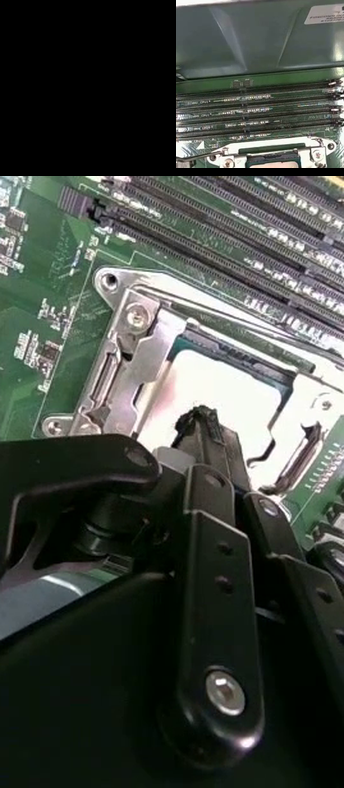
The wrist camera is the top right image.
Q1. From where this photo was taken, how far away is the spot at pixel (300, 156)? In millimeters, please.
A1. 179 mm.

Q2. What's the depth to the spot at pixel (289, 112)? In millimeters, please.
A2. 187 mm.

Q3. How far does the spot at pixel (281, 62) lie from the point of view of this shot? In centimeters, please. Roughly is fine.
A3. 16 cm.

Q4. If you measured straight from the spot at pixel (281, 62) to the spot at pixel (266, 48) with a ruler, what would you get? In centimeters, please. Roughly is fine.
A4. 4 cm.

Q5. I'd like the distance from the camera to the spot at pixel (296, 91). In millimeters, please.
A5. 189 mm.

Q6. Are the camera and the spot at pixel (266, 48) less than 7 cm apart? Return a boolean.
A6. False

